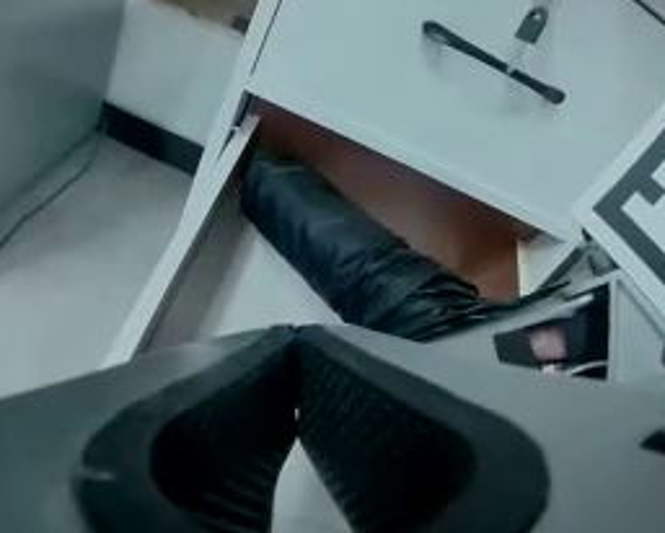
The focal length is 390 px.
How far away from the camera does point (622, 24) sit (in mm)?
213

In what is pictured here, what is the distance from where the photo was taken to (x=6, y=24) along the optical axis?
1.089 feet

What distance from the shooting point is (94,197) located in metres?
0.699

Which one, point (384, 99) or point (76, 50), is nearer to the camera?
point (384, 99)

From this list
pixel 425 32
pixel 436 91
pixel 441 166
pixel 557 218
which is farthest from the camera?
pixel 557 218

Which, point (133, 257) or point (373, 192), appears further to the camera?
point (133, 257)

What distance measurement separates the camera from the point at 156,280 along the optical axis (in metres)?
0.238

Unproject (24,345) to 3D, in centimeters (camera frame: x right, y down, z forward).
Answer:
(-43.5, 14.3, 49.2)

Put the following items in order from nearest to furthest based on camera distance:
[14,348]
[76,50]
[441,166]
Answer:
[441,166], [14,348], [76,50]

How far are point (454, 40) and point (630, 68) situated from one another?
0.487 feet

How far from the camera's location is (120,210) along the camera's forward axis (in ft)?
2.354

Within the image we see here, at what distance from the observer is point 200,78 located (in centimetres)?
73.9

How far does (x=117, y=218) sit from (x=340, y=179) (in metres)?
0.548

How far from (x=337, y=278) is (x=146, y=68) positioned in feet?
2.432

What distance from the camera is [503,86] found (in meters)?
0.250

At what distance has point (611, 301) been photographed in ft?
0.452

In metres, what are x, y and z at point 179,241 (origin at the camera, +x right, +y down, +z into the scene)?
(-0.102, -0.013, 0.253)

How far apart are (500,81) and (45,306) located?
666 millimetres

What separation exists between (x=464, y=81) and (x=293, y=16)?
0.129m

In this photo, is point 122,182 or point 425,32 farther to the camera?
point 122,182

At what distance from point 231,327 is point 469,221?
0.245 metres

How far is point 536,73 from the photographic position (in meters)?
0.241

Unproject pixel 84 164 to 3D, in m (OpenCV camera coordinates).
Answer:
(-0.536, -0.194, 0.729)
